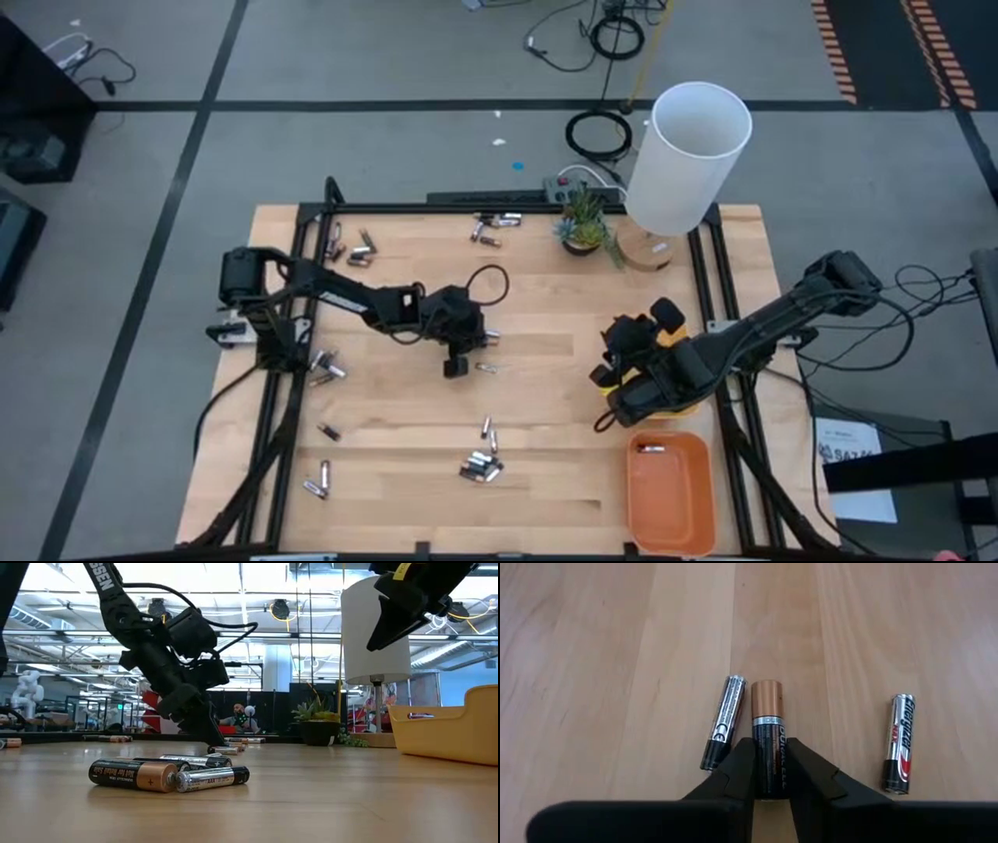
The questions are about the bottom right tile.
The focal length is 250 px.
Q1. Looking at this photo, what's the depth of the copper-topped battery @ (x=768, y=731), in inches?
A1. Approximately 3.8 in.

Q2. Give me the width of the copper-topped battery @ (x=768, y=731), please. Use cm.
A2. It's about 1.2 cm across.

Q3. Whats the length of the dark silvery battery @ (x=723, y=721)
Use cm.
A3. Around 3.9 cm, longest side.

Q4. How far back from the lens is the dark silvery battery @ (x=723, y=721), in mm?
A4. 98 mm, roughly.

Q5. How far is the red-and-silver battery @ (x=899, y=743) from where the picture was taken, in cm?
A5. Roughly 9.7 cm.

